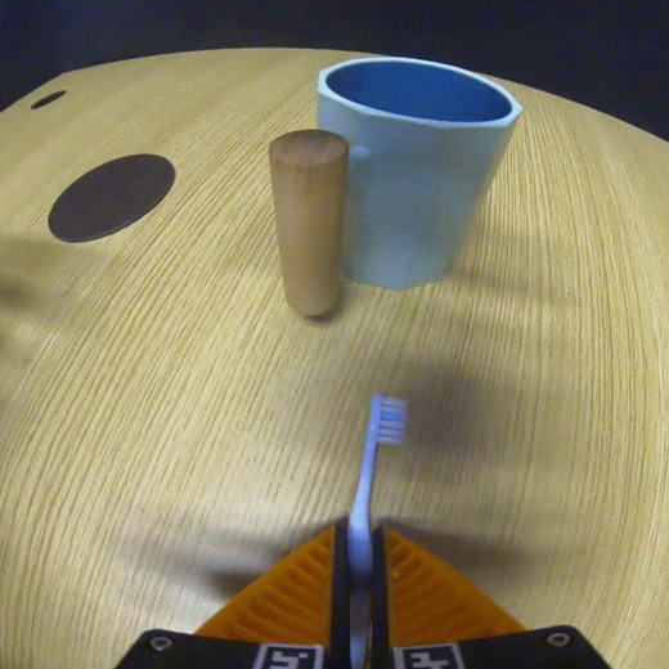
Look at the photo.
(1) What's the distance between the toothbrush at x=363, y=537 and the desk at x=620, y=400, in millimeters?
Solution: 141mm.
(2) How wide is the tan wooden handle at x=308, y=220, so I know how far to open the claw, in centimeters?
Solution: 2.1cm.
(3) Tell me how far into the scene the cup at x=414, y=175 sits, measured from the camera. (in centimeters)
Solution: 13.1cm.
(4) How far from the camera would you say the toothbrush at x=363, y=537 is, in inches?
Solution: 5.3in.
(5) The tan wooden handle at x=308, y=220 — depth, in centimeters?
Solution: 11.6cm.
